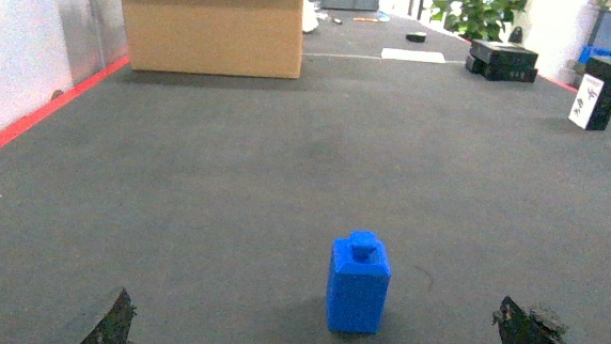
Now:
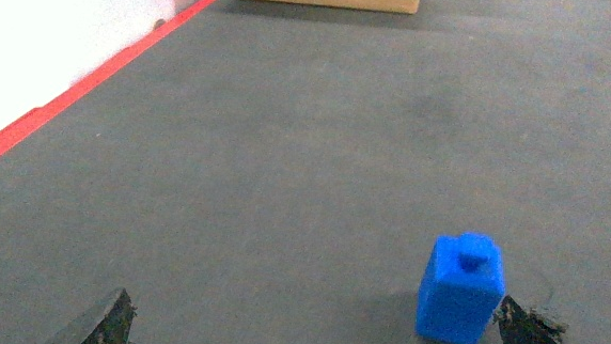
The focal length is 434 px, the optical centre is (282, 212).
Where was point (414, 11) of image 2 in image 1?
[298, 76]
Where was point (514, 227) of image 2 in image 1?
[398, 236]
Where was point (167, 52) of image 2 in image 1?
[67, 119]
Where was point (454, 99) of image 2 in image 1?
[338, 143]
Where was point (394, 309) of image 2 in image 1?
[307, 312]
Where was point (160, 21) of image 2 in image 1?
[58, 92]
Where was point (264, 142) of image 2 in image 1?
[173, 190]
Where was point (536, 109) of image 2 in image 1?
[405, 147]
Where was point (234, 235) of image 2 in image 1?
[152, 271]
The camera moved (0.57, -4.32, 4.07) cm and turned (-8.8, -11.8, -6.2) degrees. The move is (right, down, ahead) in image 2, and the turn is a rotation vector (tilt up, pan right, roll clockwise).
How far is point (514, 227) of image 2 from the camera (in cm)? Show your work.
Match in image 1: (398, 236)
Lens distortion: small
With the camera's turn undone = (398, 236) rotated by (8.8, 11.8, 6.2) degrees = (501, 187)
Parallax in y = 187 - 227 = -40 px
Pixels from centre = 187 - 212 = -25 px
Depth = (focal length * move down - pixels from centre * move ahead) / parallax = (434 * (-4.32) - (-25) * 4.07) / (-40) = (-1874.88 - (-101.75)) / (-40) = -1773.13 / (-40) = 44.3 cm
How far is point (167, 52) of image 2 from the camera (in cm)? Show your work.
Match in image 1: (67, 119)
Lens distortion: small
With the camera's turn undone = (67, 119) rotated by (8.8, 11.8, 6.2) degrees = (176, 38)
Parallax in y = 38 - 52 = -14 px
Pixels from centre = 38 - 212 = -174 px
Depth = (focal length * move down - pixels from centre * move ahead) / parallax = (434 * (-4.32) - (-174) * 4.07) / (-14) = (-1874.88 - (-708.18)) / (-14) = -1166.7 / (-14) = 83.3 cm
